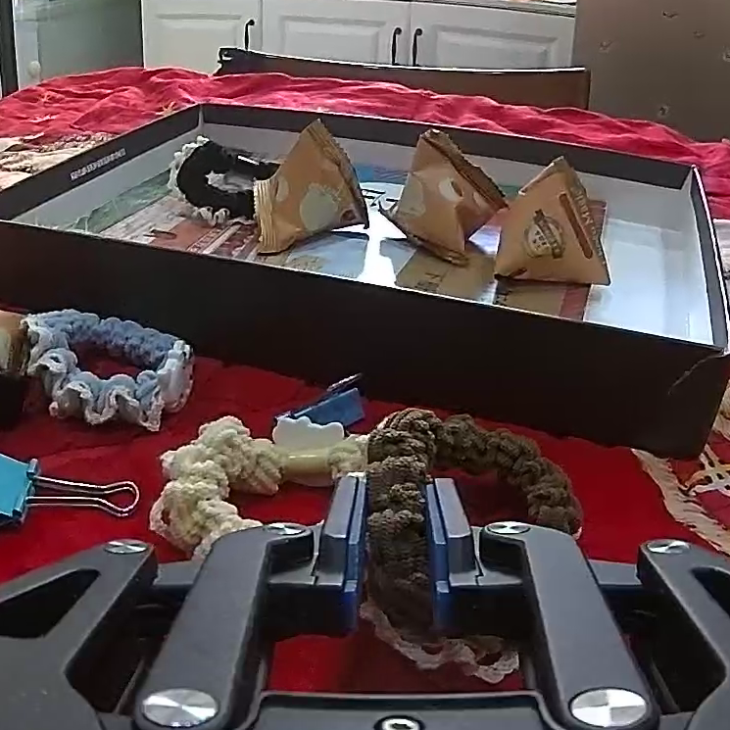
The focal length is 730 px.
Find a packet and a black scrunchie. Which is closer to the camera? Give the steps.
Packet: pixel (551, 233), depth ≈ 30.2 cm
Black scrunchie: pixel (208, 163), depth ≈ 37.1 cm
Comparison: 30.2 < 37.1
Closer to the camera: packet
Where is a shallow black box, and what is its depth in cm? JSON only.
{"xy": [355, 300], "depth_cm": 23.4}
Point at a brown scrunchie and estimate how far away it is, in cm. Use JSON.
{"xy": [410, 446], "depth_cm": 16.1}
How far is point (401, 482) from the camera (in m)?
0.144
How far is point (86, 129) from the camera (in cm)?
55.1
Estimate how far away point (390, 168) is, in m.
0.437
